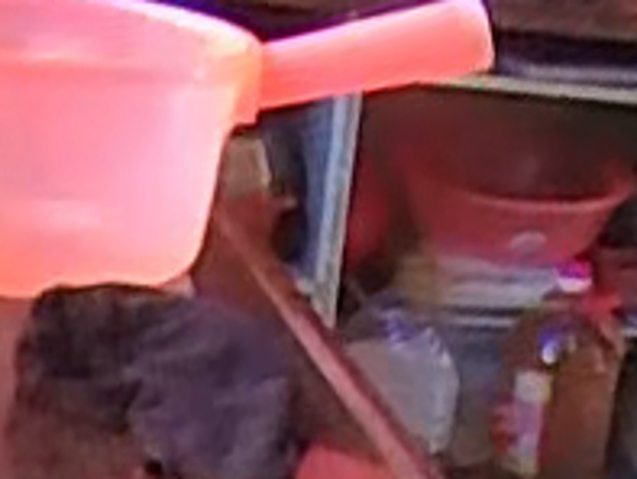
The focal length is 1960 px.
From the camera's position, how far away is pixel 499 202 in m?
2.368

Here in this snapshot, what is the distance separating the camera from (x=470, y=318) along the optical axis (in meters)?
2.367

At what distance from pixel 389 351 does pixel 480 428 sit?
0.490ft

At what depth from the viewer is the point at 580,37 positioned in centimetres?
202.0

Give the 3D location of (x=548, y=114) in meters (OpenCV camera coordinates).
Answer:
(0.279, -0.152, 2.375)

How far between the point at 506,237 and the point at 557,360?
164mm

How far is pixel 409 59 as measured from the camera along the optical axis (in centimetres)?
93.1

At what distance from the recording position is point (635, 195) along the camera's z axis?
2.463 m

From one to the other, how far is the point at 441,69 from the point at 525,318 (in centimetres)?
144.9

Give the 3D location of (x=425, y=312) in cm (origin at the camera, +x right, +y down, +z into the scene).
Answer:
(12.8, 8.7, 235.2)

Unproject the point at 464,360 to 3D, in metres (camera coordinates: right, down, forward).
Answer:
(0.176, 0.146, 2.366)

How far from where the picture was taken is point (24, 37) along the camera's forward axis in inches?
38.31

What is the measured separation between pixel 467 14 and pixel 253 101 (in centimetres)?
11.1

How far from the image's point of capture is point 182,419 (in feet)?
2.274

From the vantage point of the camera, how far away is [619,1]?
2.044 m

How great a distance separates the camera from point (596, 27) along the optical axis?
2.020 meters

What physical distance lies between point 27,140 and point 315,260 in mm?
1400
